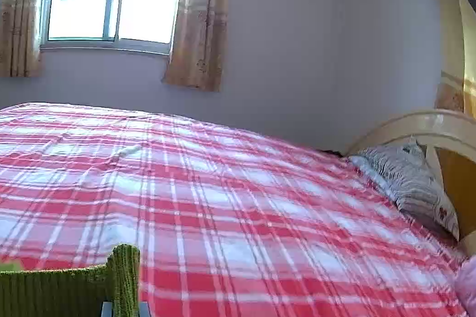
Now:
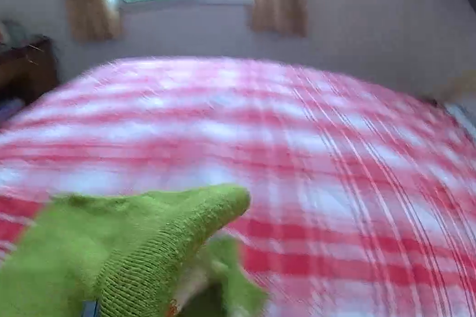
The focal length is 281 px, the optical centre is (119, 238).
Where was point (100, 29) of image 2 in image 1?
[20, 65]
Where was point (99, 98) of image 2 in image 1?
[10, 139]
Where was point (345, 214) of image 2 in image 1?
[248, 260]
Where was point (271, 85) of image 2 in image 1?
[179, 139]
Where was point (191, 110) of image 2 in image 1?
[98, 158]
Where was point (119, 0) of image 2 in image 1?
[43, 37]
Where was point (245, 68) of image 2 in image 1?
[155, 121]
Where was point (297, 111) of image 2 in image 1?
[202, 166]
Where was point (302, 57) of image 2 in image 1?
[210, 112]
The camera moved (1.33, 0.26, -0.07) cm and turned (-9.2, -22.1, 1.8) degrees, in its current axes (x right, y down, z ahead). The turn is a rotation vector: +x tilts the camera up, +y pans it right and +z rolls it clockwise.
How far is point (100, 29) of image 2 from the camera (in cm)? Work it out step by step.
Same point in image 1: (20, 65)
Lens distortion: too large to triangulate
Estimated depth ≈ 152.5 cm
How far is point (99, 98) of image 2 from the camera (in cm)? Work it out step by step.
Same point in image 1: (10, 139)
Lens distortion: too large to triangulate
Estimated depth ≈ 61.7 cm
